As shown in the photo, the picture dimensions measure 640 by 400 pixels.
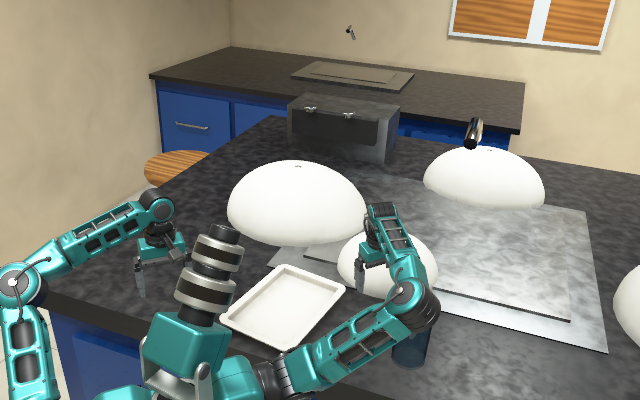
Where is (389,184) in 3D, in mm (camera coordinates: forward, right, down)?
(2459, 326, -73)

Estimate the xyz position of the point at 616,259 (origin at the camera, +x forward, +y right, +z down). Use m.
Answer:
(1.996, 1.127, 0.226)

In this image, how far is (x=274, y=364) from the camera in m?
1.063

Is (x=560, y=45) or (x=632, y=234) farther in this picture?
(x=560, y=45)

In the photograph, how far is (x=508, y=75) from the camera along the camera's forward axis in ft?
14.770

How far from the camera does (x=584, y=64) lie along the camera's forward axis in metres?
4.263

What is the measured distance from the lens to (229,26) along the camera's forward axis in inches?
205.97

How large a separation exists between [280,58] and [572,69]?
252.8 cm

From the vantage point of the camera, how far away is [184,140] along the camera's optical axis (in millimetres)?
4414

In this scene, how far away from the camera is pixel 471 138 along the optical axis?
1.601 metres

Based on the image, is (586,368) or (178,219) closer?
(586,368)

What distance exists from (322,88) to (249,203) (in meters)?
2.220

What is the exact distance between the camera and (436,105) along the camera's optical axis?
12.368 ft

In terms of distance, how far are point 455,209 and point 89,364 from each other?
154.6 centimetres

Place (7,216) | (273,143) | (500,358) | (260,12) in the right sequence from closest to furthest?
(500,358)
(273,143)
(7,216)
(260,12)

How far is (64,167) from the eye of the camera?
11.738ft

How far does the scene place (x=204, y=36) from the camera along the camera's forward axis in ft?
15.923

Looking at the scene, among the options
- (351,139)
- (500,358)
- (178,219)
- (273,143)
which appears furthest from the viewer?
(273,143)

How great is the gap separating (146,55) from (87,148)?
0.917m

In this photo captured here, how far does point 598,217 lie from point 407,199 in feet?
2.736

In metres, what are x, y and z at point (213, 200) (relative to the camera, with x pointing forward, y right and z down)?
(2.285, -0.464, 0.002)

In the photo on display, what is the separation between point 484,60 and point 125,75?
2950 mm

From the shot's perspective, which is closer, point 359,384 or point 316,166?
point 359,384
